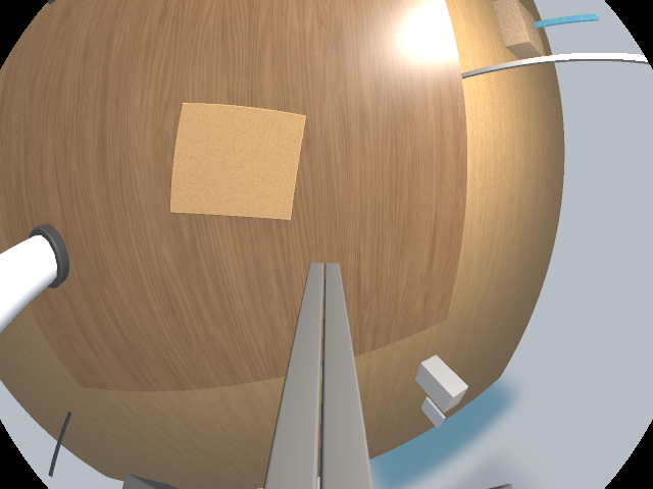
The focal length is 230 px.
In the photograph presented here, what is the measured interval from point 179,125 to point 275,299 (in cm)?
23.0

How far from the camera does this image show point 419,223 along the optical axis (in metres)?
0.33

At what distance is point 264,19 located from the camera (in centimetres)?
17.3

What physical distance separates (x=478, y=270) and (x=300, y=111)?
209.8 cm

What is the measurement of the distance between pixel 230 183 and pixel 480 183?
1.83m

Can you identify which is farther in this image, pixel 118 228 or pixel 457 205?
pixel 457 205

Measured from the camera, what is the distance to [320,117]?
0.780ft

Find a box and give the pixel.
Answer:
[236,161]

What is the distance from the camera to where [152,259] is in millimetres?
220

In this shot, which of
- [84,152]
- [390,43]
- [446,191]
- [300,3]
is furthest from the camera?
[446,191]

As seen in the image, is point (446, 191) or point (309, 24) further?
point (446, 191)

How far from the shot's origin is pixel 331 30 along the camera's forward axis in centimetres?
20.1

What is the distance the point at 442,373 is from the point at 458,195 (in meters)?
2.06

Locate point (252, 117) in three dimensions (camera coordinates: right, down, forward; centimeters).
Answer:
(-6.3, -10.8, 16.9)

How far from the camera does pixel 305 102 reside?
0.23 m

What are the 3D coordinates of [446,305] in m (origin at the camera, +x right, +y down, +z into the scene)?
(0.247, 0.125, 0.421)

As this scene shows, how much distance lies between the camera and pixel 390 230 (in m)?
0.32

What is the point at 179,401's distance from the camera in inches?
46.64
